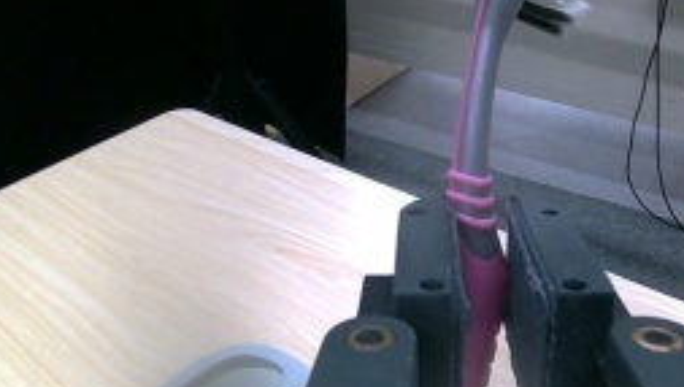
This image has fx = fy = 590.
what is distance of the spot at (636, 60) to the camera approximately 49.5 inches
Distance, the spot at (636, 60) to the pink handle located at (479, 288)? approximately 53.9 inches
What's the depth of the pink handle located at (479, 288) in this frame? approximately 3.6 inches
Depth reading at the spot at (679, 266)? approximately 51.9 inches
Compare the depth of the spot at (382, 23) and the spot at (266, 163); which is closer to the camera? the spot at (266, 163)
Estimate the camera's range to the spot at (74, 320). approximately 16.5 inches
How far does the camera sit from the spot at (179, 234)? approximately 19.1 inches
